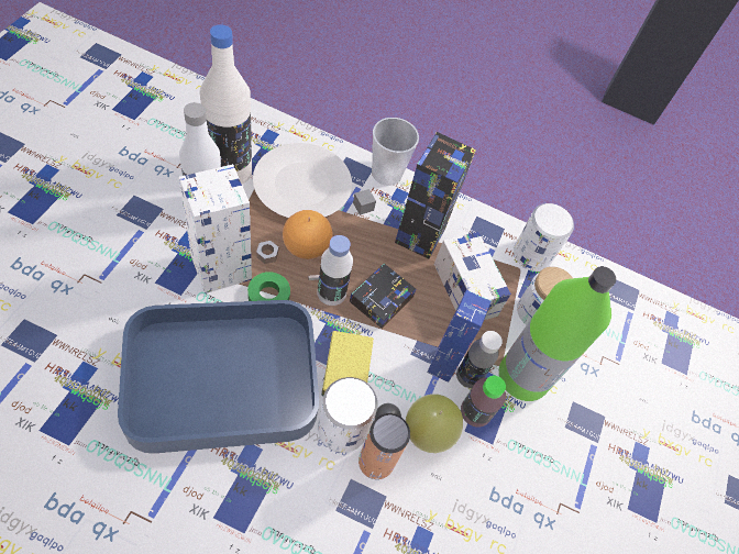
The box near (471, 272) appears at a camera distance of 1094 mm.
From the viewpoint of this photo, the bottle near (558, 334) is 895 mm away.
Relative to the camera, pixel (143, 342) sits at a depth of 1042 mm.
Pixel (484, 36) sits 2713 mm from the camera.
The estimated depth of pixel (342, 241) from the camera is 1009 mm.
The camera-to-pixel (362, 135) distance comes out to 2350 mm.
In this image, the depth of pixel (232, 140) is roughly 1116 mm.
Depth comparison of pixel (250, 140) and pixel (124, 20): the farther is pixel (124, 20).
